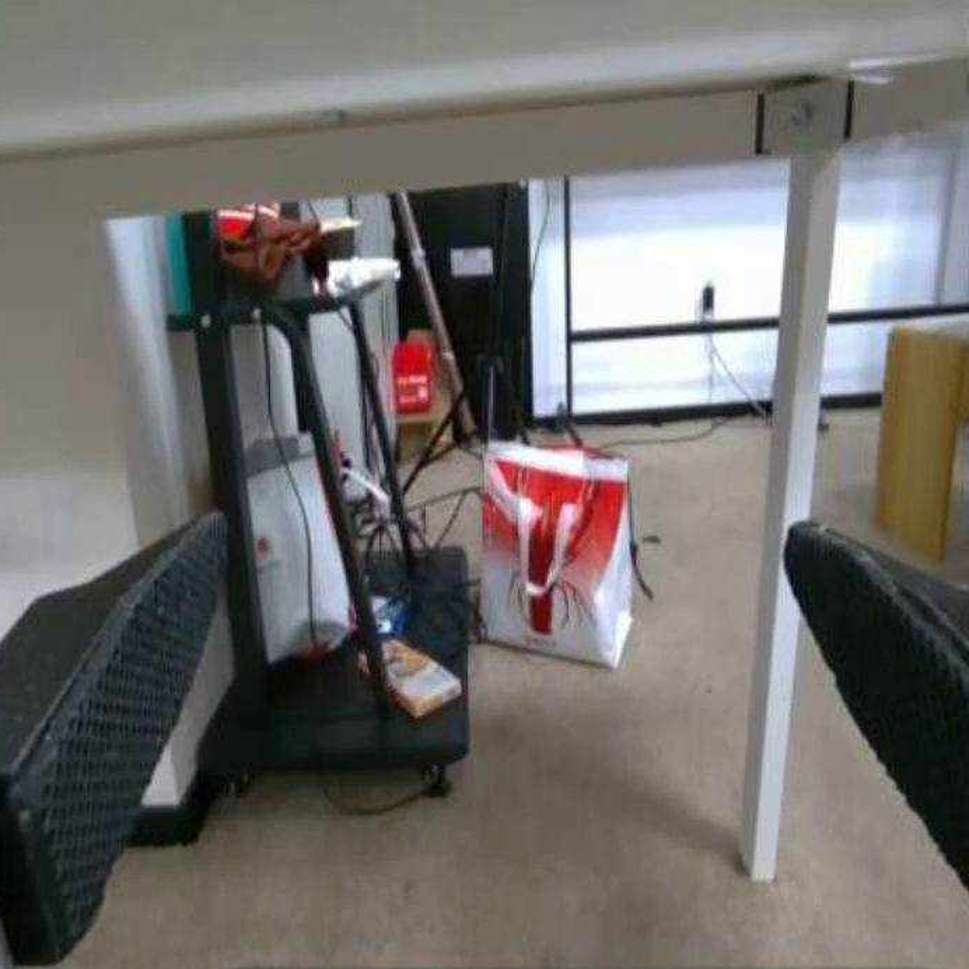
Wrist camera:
### Do you know how wide the small bag at (x=556, y=590) is? A rough figure will do.
It measures about 0.3 m.

### Please report the distance between the lens and the small bag at (x=556, y=590). A rough figure will do.
I'd estimate 1.3 m.

